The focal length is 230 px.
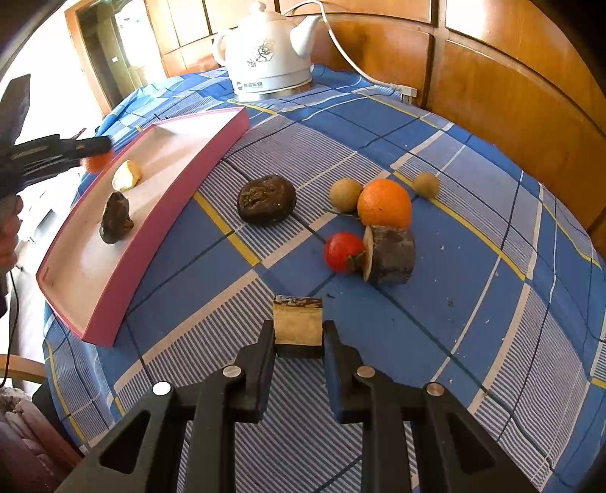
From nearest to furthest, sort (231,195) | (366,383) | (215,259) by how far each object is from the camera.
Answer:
(366,383) → (215,259) → (231,195)

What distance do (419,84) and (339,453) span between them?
0.491m

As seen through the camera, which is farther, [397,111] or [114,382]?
[397,111]

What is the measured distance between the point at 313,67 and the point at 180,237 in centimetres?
49.5

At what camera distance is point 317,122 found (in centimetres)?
25.1

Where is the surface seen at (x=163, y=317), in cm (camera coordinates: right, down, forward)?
(-9.5, 3.7, 14.2)

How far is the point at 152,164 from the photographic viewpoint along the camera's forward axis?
0.813ft

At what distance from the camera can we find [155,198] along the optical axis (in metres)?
0.205

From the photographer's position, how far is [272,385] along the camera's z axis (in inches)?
4.71

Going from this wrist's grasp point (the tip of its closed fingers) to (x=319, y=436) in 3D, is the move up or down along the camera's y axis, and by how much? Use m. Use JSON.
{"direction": "down", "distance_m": 0.058}

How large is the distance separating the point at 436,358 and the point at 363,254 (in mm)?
82

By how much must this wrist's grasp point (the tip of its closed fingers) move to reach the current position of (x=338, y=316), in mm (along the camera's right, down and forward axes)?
(24, -5, 9)

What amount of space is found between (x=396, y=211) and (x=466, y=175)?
0.151 m

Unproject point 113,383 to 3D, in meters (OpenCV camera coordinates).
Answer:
(-0.141, 0.090, 0.119)

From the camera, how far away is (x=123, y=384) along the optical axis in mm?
118

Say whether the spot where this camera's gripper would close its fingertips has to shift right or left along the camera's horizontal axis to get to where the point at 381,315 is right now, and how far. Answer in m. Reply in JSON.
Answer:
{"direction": "right", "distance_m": 0.051}

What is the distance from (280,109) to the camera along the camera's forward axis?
0.281 metres

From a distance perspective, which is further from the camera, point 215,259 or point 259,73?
point 259,73

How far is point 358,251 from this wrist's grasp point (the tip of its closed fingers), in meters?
0.057

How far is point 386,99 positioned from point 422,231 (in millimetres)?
283

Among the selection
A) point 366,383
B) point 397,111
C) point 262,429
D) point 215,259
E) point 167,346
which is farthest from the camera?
point 397,111

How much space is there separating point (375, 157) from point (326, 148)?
0.172 feet

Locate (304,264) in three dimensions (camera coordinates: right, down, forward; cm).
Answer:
(0.4, -0.1, 15.8)

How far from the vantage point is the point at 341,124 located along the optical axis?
0.245 m

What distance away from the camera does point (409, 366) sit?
11.9 cm

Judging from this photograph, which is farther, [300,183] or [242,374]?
[300,183]

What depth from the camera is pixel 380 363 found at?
0.122 m
